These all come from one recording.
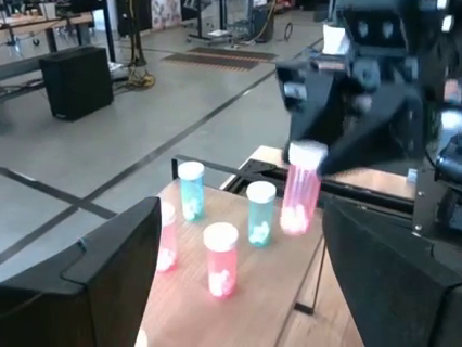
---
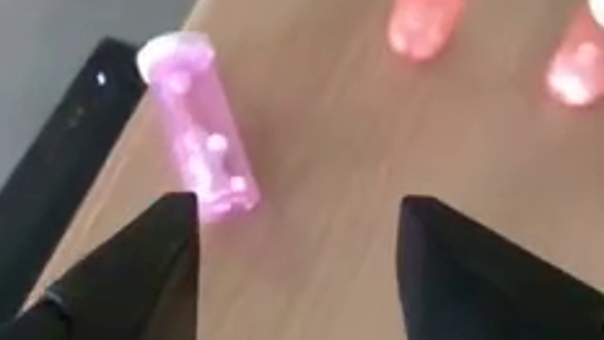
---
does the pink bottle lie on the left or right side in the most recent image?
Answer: Left.
